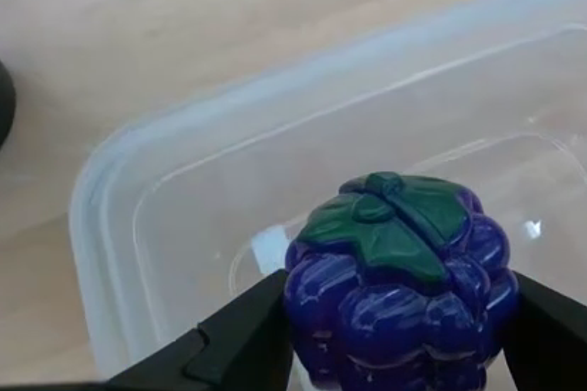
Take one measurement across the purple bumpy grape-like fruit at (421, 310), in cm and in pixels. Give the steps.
Real span ≈ 4.1 cm
Edge pixels: (285, 296), (508, 320)
Span in pixels = sqrt((508 - 285)^2 + (320 - 296)^2) = 224 px
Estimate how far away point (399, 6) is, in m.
0.20
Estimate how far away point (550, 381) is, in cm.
8.2
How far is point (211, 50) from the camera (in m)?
0.19
